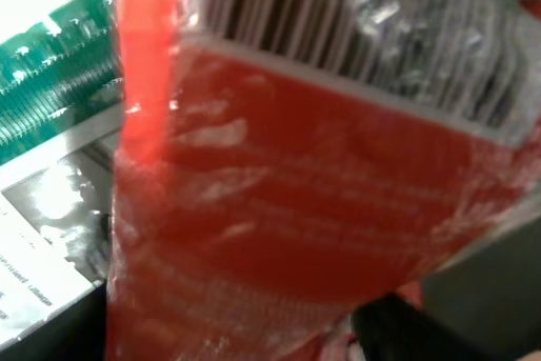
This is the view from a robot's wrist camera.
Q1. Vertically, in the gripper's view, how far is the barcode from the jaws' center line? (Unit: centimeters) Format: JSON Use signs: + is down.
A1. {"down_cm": -6.7}

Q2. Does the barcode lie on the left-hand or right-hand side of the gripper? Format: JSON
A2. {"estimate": "right"}

